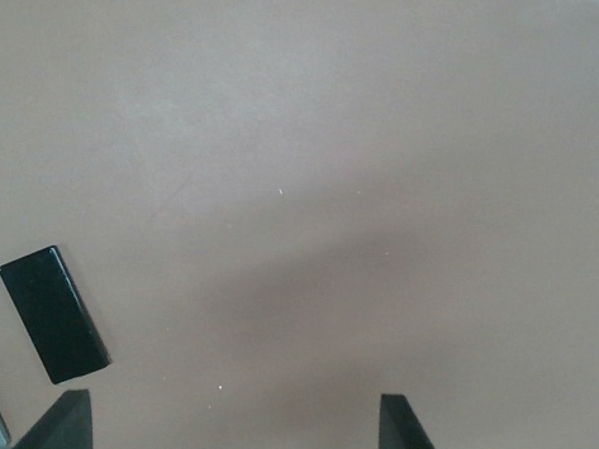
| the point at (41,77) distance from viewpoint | 0.524 meters |
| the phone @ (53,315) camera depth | 0.561 meters |
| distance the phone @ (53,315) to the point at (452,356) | 0.479 meters |
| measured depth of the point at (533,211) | 0.581 meters |
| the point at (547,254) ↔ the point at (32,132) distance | 0.610 meters |
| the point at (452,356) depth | 0.600 meters |
